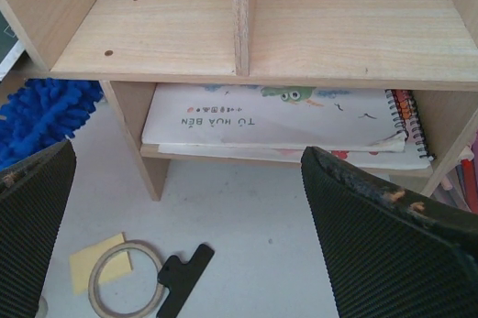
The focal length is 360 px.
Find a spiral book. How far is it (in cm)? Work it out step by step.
Position in the image: (242, 116)
Opposite edges: (148, 113), (401, 121)
Size in the image = sqrt((401 - 148)^2 + (121 - 113)^2) = 253 px
True size ≈ 27.8 cm
Depth = focal length * true size / size in the image = 360 * 27.8 / 253 = 39.6 cm
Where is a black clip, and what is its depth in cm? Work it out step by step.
Position in the image: (179, 277)
Opposite edges: (161, 271), (192, 290)
Size in the image = sqrt((192 - 161)^2 + (290 - 271)^2) = 36 px
True size ≈ 4.3 cm
Depth = focal length * true size / size in the image = 360 * 4.3 / 36 = 43.0 cm
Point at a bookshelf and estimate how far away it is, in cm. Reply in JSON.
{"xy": [414, 36], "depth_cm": 30.9}
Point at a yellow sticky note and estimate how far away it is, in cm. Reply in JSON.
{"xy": [85, 258], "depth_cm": 47.1}
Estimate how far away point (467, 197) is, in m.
0.482
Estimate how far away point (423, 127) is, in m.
0.370
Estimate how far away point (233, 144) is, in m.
0.399
